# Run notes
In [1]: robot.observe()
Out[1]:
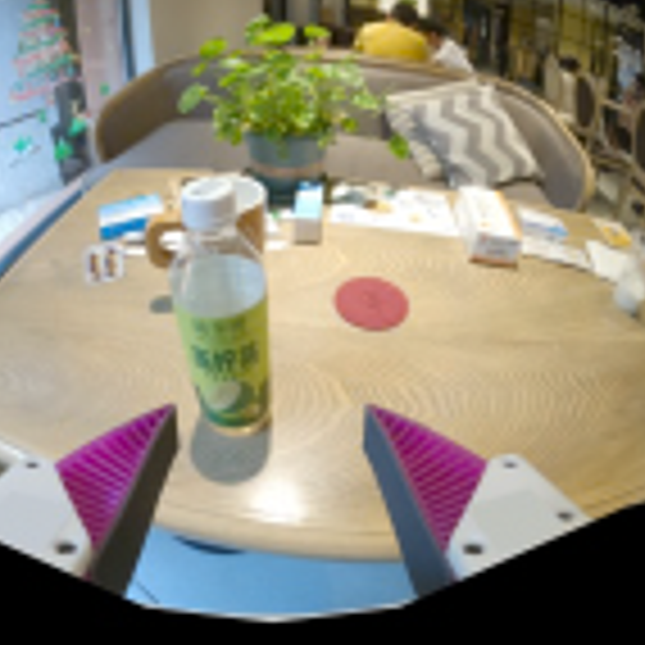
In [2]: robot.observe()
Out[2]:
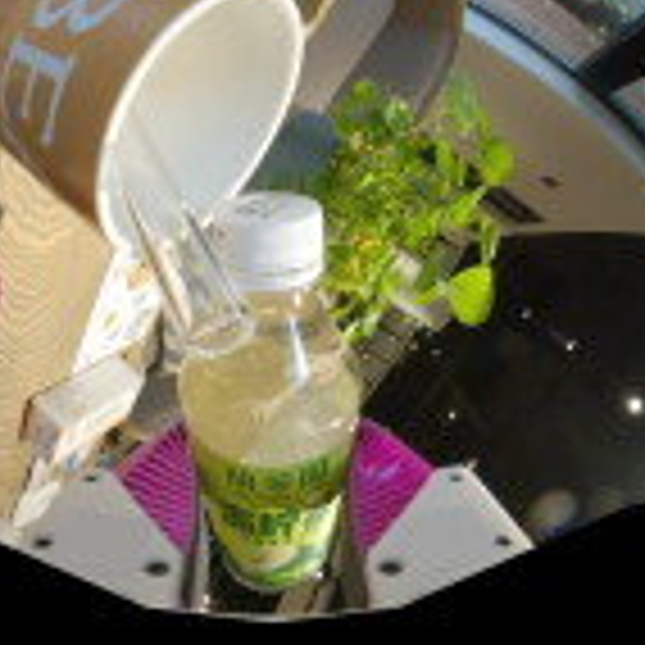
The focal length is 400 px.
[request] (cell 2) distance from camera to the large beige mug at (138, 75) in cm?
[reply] About 5.8 centimetres from the camera.
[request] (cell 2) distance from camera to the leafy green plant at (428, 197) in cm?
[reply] It's roughly 31.7 centimetres from the lens.
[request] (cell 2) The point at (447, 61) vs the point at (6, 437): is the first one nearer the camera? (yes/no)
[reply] No
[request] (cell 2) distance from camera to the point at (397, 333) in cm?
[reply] About 636.0 centimetres.
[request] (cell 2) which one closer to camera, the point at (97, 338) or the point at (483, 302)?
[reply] The point at (483, 302) is the nearer one.
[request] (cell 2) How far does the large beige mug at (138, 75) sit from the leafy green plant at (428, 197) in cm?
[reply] Around 29.4 centimetres.
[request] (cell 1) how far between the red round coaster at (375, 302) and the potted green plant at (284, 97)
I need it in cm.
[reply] About 32.2 centimetres apart.
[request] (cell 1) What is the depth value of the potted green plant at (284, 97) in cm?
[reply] Estimated at 50.7 centimetres.
